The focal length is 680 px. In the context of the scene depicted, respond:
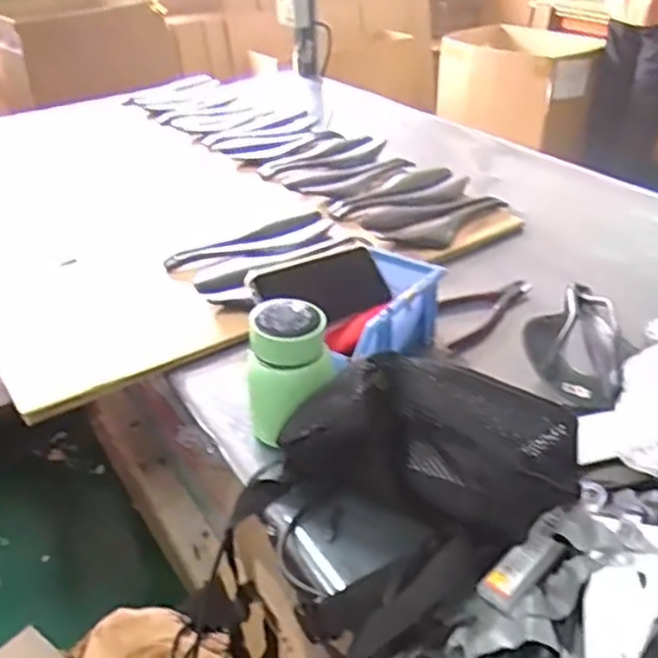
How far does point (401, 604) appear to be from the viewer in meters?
0.45

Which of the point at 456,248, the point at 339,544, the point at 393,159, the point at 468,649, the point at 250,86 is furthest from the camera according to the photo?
the point at 250,86

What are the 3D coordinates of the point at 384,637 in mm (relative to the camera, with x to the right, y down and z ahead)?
(36, 201, 438)

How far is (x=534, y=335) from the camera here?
2.202ft

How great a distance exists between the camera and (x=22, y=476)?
1.92 m

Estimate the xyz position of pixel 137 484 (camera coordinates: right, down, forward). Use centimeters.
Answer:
(-45.2, 36.8, 160.2)

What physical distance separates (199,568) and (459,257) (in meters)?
0.85

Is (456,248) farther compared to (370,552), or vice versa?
(456,248)

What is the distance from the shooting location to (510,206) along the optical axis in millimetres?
1072

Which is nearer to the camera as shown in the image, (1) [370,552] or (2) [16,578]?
(1) [370,552]

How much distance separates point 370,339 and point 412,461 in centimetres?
18.0

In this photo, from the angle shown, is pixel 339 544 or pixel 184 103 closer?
pixel 339 544

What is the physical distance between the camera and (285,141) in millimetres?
1372

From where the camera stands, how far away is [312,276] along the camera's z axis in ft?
2.39

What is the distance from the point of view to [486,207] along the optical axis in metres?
1.01

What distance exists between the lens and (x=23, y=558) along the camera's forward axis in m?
1.66

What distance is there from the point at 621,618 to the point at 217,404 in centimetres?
41.2

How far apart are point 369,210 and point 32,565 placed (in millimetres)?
1237

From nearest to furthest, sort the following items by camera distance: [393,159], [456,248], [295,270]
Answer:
[295,270] < [456,248] < [393,159]

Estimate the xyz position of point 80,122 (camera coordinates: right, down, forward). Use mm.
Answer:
(-631, -525, 1750)

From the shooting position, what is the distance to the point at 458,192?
1.06 metres

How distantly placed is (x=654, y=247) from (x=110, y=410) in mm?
1356

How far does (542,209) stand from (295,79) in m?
1.07
